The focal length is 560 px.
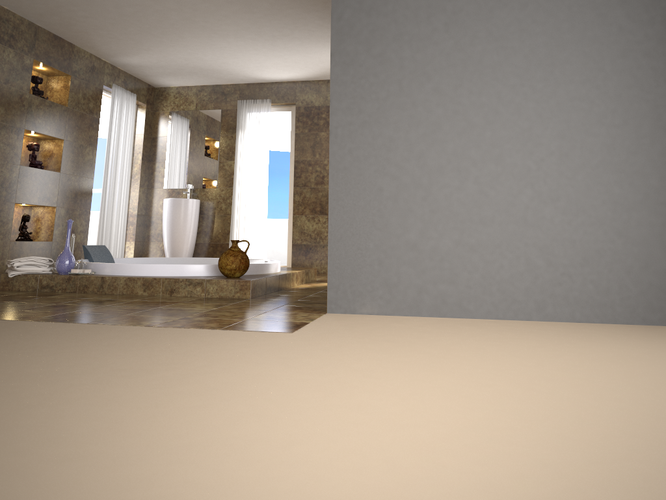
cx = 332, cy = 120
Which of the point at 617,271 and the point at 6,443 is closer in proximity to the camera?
the point at 6,443

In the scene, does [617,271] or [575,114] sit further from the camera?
[575,114]

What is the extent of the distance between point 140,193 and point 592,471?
7.20 meters

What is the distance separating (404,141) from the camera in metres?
3.25

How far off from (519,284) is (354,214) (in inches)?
37.6

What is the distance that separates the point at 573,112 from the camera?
310 centimetres

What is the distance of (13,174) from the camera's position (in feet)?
17.5

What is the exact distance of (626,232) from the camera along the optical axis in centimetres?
292

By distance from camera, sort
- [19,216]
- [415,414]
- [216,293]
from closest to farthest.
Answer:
[415,414] < [216,293] < [19,216]

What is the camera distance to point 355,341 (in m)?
2.26

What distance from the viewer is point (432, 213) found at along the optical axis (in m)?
3.14

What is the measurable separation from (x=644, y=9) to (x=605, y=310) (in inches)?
64.9

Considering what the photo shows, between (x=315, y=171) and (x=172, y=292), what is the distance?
345 cm

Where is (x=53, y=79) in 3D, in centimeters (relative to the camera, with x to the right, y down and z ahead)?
(-309, -45, 622)

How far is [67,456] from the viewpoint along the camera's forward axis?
1032 millimetres

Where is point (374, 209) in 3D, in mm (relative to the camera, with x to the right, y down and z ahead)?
(239, 509, 3205)

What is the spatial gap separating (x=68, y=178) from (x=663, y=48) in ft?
18.5

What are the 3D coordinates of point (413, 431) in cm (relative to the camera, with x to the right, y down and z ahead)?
(17, 66, 119)

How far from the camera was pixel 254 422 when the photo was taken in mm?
1236

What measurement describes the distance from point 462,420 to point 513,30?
8.03 ft

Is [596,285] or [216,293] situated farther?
[216,293]

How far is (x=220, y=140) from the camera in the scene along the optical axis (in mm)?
7611

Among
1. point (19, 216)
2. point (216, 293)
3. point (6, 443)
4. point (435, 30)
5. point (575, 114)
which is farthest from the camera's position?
point (19, 216)
